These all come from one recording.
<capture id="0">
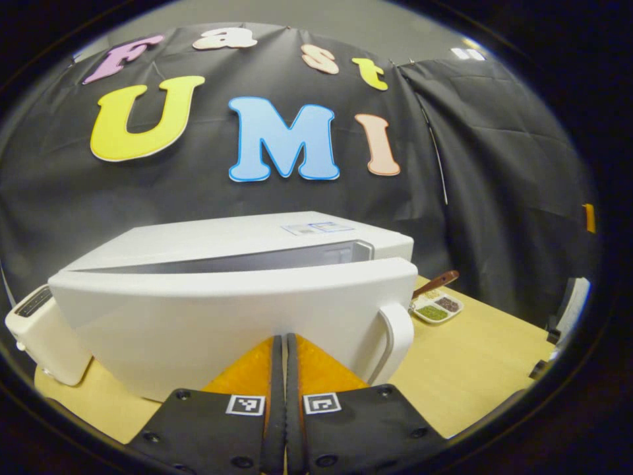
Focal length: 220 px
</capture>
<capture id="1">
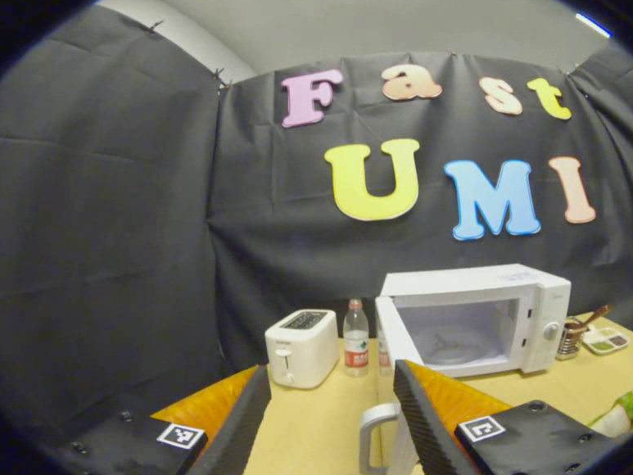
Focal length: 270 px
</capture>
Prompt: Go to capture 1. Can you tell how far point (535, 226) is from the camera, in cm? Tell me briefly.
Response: It's 71 centimeters away.

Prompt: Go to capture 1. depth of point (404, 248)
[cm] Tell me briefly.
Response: Point (404, 248) sits about 87 centimeters away.

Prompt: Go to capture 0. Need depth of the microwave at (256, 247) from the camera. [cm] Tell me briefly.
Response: I'd estimate 19 centimeters.

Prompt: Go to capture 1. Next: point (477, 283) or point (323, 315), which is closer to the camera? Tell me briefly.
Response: Point (477, 283) is closer.

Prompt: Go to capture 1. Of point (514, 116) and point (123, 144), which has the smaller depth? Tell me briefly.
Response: Point (123, 144) is closest.

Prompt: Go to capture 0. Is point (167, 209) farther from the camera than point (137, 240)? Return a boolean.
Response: True

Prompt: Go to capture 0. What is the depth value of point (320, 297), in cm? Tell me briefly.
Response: Roughly 14 centimeters.

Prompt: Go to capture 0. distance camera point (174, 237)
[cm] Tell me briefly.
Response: Close to 23 centimeters.

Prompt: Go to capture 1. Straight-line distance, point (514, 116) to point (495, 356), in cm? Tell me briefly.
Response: Roughly 106 centimeters in a straight line.

